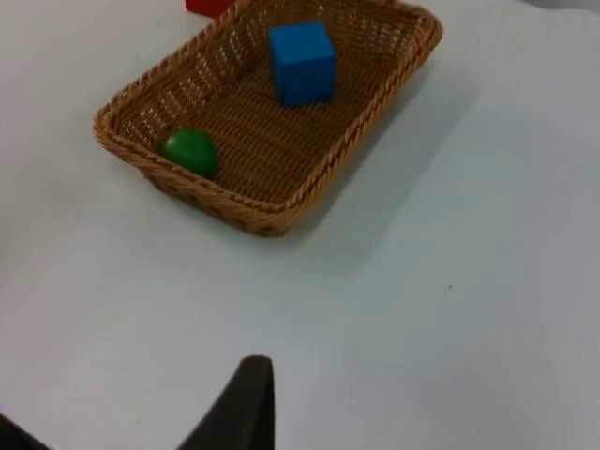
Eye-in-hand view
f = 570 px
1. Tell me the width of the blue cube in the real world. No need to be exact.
Just about 2in.
